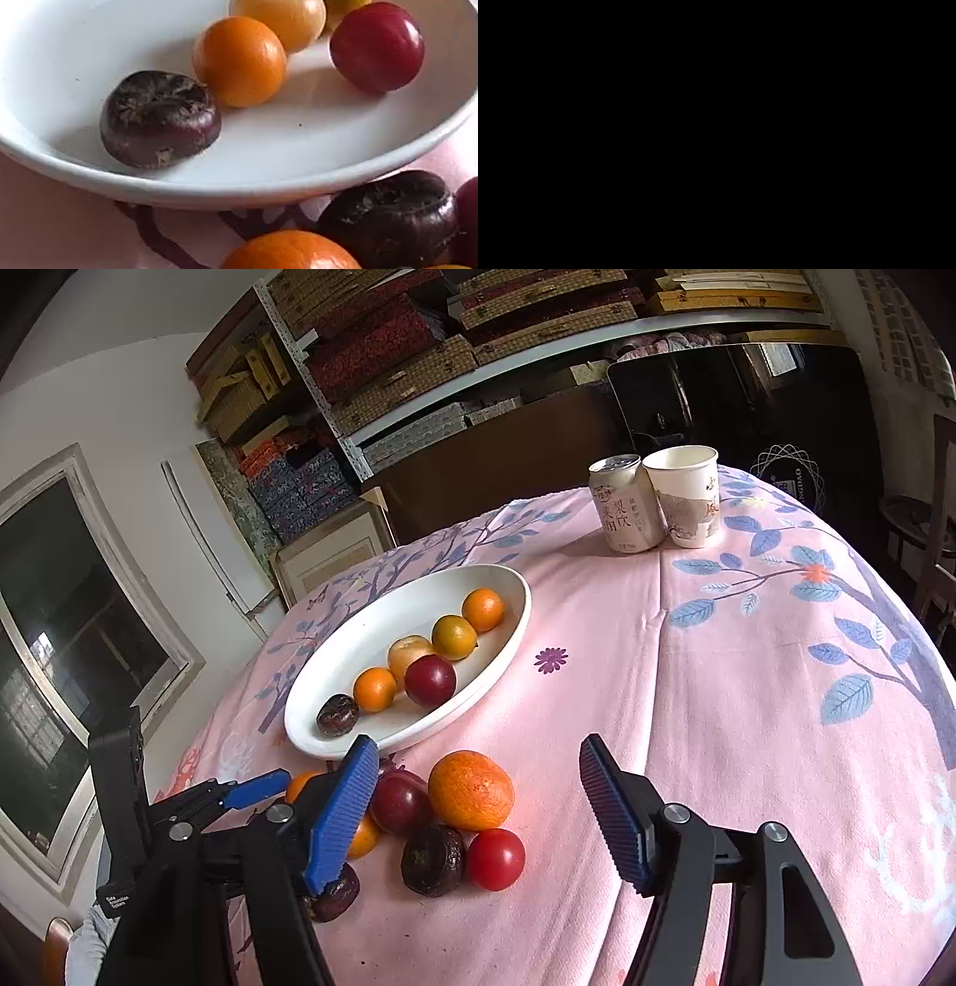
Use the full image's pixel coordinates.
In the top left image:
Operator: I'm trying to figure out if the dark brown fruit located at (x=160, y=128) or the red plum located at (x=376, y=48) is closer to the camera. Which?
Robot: The closer one is the dark brown fruit.
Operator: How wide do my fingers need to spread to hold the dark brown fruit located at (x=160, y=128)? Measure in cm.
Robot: The dark brown fruit located at (x=160, y=128): about 4.1 centimetres.
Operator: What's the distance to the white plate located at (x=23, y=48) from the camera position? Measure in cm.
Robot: It's 21.7 centimetres away.
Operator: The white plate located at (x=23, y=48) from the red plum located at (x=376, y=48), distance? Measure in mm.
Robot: Just about 167 millimetres.
